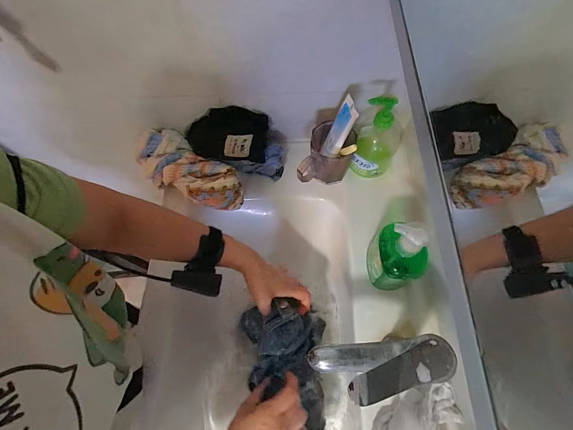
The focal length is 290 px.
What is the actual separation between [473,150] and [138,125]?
2.024 feet

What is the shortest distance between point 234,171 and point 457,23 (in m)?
0.394

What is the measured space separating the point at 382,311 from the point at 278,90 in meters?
0.405

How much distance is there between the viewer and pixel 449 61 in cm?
42.4

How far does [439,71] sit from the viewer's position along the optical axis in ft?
1.435

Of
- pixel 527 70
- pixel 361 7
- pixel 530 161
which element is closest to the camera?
pixel 361 7

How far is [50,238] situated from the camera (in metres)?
0.257

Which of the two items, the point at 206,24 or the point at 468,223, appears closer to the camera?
the point at 206,24

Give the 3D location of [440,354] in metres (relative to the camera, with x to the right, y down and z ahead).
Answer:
(0.158, 0.143, 0.301)

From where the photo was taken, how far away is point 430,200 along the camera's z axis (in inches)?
20.65

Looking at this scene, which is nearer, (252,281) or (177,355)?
(252,281)

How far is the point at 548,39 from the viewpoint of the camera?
399mm

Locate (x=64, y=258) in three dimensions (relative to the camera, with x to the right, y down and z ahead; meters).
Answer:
(-0.211, 0.041, 0.280)

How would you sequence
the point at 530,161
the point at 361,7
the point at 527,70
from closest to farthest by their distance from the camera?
1. the point at 361,7
2. the point at 527,70
3. the point at 530,161

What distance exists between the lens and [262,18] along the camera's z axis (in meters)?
0.385

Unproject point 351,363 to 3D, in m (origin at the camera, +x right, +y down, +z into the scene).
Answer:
(0.075, 0.171, 0.340)

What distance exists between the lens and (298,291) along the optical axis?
485 millimetres

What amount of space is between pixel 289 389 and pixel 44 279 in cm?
32.3

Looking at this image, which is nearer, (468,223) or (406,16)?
(406,16)

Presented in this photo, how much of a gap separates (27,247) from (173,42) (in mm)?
338

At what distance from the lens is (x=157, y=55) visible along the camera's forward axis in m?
0.450

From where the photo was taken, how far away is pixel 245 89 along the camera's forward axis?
489mm

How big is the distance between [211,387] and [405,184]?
50.9cm
